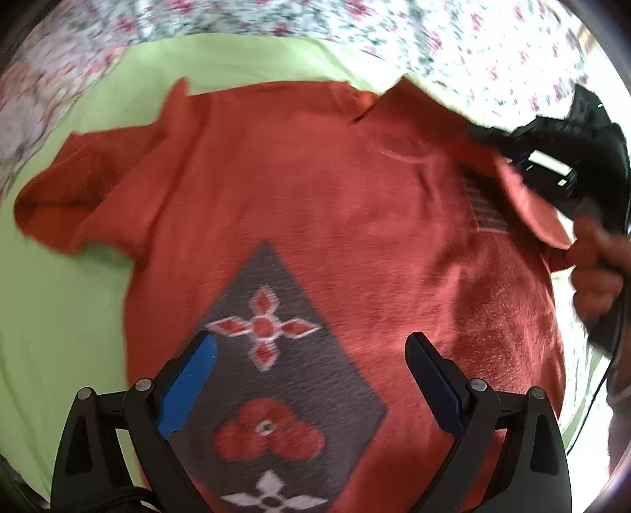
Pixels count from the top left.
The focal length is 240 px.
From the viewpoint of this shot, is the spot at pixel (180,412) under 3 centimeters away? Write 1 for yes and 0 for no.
0
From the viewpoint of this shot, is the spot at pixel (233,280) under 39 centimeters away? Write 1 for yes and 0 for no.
1
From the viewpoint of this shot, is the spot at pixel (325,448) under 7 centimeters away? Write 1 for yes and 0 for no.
0
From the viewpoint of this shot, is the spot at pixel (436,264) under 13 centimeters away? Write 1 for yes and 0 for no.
0
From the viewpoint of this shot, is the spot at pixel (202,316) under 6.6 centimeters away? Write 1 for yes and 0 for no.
0
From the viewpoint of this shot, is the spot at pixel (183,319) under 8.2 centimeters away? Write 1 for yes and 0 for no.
0
